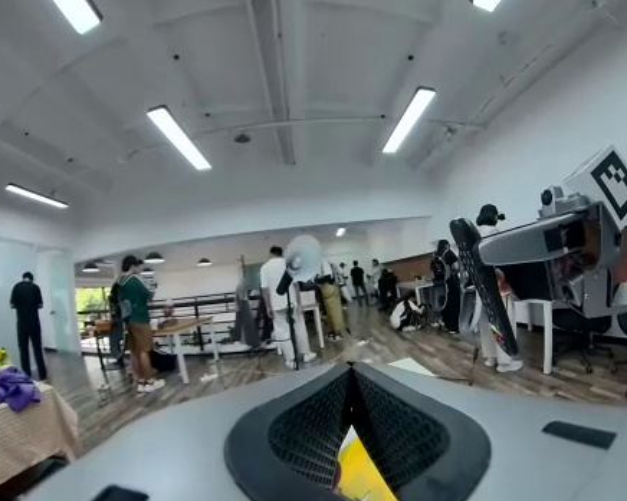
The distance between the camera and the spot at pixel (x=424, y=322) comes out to 11.8 feet.
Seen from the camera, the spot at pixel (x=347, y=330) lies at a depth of 13.9 feet.
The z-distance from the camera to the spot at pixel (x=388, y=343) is 10.3 feet.
